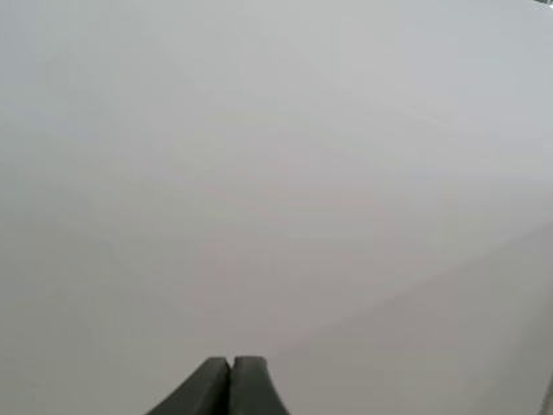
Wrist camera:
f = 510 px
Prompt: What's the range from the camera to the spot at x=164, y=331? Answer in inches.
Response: I'd say 19.5 inches.

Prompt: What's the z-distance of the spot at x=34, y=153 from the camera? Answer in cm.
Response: Its depth is about 45.5 centimeters.

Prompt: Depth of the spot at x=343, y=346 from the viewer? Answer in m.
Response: Close to 0.518 meters.

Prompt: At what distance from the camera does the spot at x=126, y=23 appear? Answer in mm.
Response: The depth is 444 millimeters.

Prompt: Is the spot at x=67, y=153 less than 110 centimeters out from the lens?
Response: Yes

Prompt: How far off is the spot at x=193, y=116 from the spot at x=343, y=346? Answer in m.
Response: Looks like 0.271 meters.

